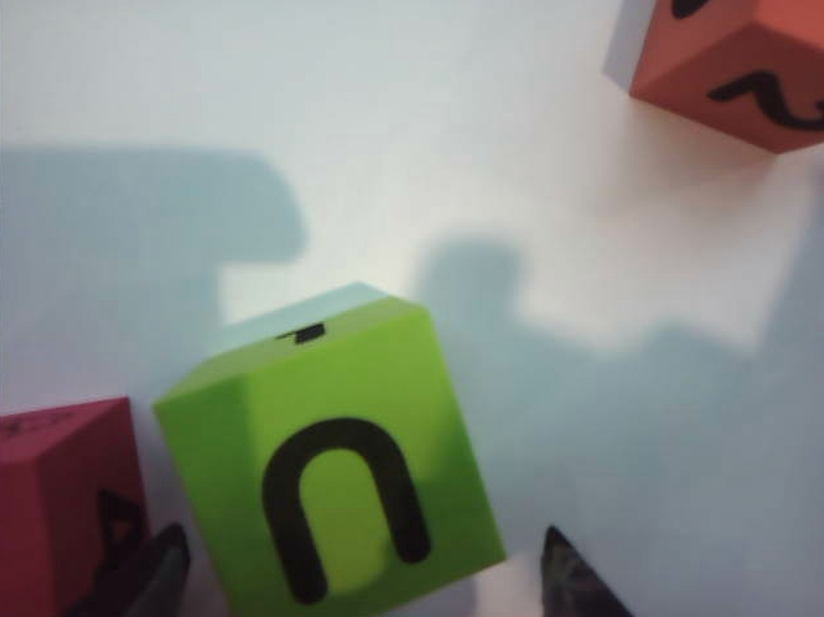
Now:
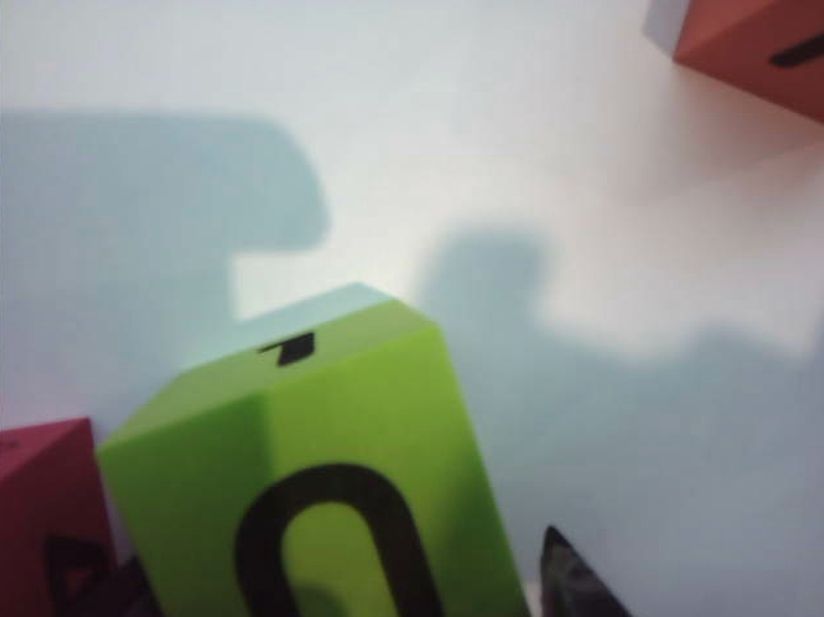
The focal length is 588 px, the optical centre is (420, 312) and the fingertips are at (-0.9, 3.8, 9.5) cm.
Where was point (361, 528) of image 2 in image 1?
[365, 472]
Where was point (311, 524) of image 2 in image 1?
[324, 466]
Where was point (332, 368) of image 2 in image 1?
[338, 342]
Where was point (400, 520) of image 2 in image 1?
[396, 465]
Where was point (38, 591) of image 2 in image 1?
[92, 534]
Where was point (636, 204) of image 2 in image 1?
[600, 218]
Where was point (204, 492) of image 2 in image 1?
[239, 439]
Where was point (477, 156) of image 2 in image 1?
[460, 177]
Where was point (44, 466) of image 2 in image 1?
[96, 432]
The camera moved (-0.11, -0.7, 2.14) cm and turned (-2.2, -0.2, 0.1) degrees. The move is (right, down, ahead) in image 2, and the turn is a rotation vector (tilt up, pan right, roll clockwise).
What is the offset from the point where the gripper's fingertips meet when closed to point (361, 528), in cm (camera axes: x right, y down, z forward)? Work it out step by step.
Same point in image 1: (365, 472)
Lens distortion: small
Without the rotation = (365, 472) rotated by (2.2, 0.2, -0.1) degrees = (368, 448)
Parallax in y = 448 - 528 = -80 px
Pixels from centre = 448 - 312 = 136 px
Depth = (focal length * move down - pixels from centre * move ahead) / parallax = (588 * (-0.7) - 136 * 2.14) / (-80) = (-411.6 - 291.04) / (-80) = -702.64 / (-80) = 8.8 cm
Right of the camera = (x - centre x) * depth / focal length = (361 - 420) * 8.8 / 588 = -0.9 cm
Down from the camera = (y - centre y) * depth / focal length = (528 - 312) * 8.8 / 588 = 3.2 cm
From the fingertips = (right, down, depth) - fingertips = (-0.9, 3.2, 8.8) - (-0.9, 3.8, 9.5) = (0.0, -0.6, -0.7) cm
If I closed now, would that point be between the fingertips? yes
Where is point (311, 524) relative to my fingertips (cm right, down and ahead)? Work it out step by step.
Same point in image 1: (324, 466)
Lens distortion: small
Without the rotation = (324, 466) rotated by (2.2, 0.2, -0.1) degrees = (327, 442)
Parallax in y = 442 - 524 = -82 px
Pixels from centre = 442 - 312 = 130 px
Depth = (focal length * move down - pixels from centre * move ahead) / parallax = (588 * (-0.7) - 130 * 2.14) / (-82) = (-411.6 - 278.2) / (-82) = -689.8 / (-82) = 8.4 cm
Right of the camera = (x - centre x) * depth / focal length = (311 - 420) * 8.4 / 588 = -1.6 cm
Down from the camera = (y - centre y) * depth / focal length = (524 - 312) * 8.4 / 588 = 3.0 cm
From the fingertips = (right, down, depth) - fingertips = (-1.6, 3.0, 8.4) - (-0.9, 3.8, 9.5) = (-0.7, -0.8, -1.1) cm
If I closed now, would that point be between the fingertips? maybe
